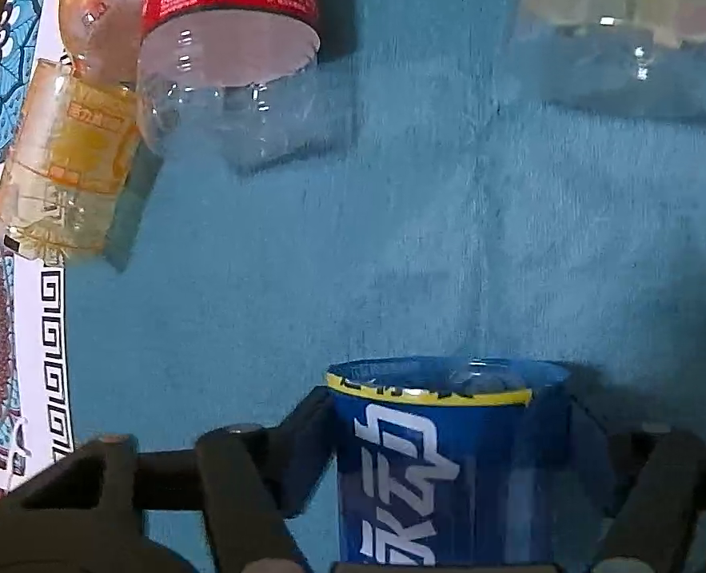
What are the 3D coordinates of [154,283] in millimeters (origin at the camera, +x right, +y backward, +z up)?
(-87, -252, 1)

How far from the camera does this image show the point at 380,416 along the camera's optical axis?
0.114 m

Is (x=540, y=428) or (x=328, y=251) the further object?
(x=328, y=251)

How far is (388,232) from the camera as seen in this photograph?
0.638ft

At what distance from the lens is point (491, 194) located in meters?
0.176

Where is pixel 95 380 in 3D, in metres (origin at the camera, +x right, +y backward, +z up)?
(-0.130, -0.277, -0.047)

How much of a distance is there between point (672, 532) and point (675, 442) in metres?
0.027

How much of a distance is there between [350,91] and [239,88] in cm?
4.0

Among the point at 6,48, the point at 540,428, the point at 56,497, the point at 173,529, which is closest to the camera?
the point at 56,497

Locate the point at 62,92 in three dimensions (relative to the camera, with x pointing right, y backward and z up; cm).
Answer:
(-11.7, -20.8, 7.4)

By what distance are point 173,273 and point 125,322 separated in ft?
0.133

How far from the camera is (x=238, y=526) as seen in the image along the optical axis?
0.231ft

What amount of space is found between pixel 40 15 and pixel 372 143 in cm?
27.4

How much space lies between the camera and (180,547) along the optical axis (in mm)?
234

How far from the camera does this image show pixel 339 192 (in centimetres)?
20.3

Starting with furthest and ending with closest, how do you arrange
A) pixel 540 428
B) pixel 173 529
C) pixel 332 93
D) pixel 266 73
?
pixel 173 529 > pixel 332 93 > pixel 266 73 > pixel 540 428

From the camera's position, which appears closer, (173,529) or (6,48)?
(173,529)

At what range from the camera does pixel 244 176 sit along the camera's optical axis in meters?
0.225

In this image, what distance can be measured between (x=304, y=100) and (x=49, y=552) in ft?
0.547

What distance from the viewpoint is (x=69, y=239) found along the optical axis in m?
0.233

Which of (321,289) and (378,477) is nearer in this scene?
(378,477)

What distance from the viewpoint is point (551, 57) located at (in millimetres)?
160

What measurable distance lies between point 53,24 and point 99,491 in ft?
1.068
